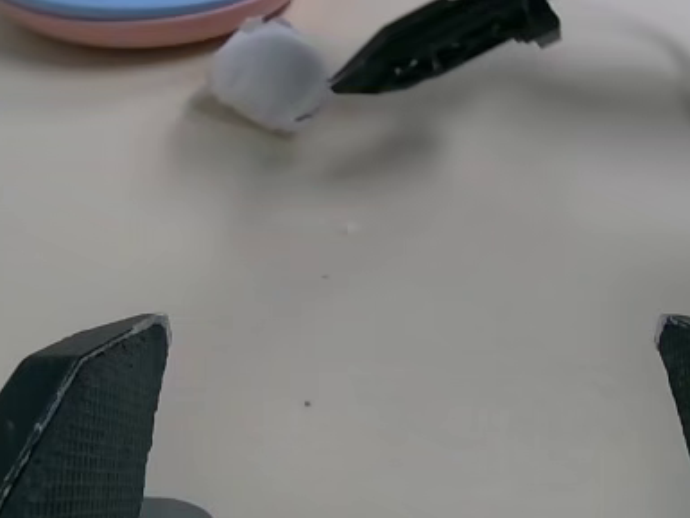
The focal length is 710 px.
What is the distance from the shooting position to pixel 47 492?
0.214 feet

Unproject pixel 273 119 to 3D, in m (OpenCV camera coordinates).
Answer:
(-0.032, -0.063, 0.320)

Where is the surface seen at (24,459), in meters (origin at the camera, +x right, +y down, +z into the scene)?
(-0.029, 0.018, 0.063)

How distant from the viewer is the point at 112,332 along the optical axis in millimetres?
89

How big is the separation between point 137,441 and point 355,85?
0.22 metres

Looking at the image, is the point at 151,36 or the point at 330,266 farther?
the point at 151,36

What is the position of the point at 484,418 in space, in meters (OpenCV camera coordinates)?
(0.042, 0.049, 0.214)

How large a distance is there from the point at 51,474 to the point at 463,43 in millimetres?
247

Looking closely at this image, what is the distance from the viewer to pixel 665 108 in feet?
1.13

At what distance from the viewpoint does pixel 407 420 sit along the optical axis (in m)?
0.21

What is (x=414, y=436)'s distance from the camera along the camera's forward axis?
8.23 inches

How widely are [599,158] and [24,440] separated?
292mm

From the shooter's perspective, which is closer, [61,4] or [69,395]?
[69,395]

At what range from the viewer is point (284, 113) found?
319 millimetres

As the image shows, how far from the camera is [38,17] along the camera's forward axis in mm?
351

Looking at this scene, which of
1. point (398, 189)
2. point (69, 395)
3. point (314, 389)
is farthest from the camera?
point (398, 189)

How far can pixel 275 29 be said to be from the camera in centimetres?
32.6

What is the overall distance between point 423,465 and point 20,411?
0.15 m

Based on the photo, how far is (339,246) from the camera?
0.27 m

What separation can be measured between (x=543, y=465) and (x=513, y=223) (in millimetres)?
107

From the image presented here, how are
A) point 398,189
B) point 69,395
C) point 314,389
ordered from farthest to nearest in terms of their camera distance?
point 398,189 > point 314,389 > point 69,395
